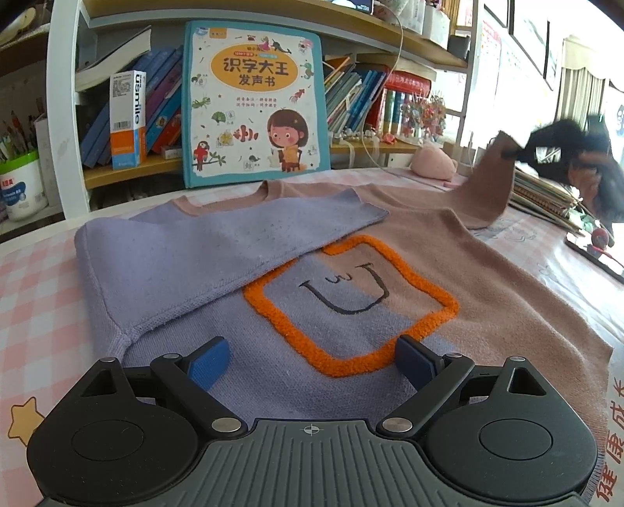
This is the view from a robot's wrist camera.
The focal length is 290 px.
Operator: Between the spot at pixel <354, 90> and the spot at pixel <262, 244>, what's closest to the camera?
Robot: The spot at pixel <262, 244>
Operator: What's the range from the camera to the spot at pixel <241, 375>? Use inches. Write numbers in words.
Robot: Six inches
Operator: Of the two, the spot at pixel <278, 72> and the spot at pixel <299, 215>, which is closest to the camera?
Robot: The spot at pixel <299, 215>
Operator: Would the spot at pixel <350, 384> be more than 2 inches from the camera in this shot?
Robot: Yes
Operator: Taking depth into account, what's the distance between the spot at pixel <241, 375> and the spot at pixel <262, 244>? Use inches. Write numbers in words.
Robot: Five inches
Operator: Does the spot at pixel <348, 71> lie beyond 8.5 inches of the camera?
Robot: Yes
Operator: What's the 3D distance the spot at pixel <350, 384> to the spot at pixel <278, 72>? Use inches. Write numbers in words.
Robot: Nineteen inches
